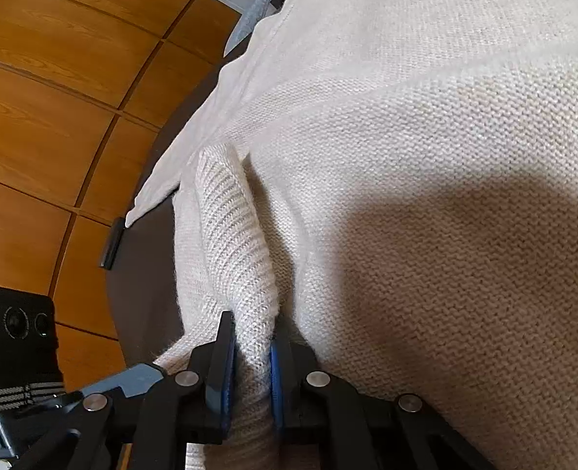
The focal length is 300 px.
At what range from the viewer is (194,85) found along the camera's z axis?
1.12 meters

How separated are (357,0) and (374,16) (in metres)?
0.04

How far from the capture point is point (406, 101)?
8.6cm

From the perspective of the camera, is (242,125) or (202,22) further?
(202,22)

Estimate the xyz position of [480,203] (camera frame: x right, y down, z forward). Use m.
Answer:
(0.048, -0.008, 0.063)

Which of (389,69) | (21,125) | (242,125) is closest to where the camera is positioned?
(389,69)

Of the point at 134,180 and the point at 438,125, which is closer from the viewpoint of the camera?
the point at 438,125

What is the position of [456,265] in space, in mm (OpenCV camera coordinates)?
(42, 7, 66)

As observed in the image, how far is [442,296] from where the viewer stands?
0.07 metres

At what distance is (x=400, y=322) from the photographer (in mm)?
74

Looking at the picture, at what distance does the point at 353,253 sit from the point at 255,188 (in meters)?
0.08

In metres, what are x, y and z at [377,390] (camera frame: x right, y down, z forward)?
(0.027, 0.045, 0.076)

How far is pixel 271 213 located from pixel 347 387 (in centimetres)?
8.5

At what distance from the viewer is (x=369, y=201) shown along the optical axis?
0.309 ft

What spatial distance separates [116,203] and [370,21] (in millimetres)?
1052

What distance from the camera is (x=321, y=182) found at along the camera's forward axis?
0.12 meters

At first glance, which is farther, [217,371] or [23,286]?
[23,286]

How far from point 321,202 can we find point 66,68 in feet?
4.07

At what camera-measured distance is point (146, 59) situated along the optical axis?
38.63 inches

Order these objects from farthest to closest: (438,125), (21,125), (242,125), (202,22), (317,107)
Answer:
(202,22)
(21,125)
(242,125)
(317,107)
(438,125)

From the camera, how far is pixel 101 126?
89.0cm

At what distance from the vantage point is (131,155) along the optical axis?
0.97m

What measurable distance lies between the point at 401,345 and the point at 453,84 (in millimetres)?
76
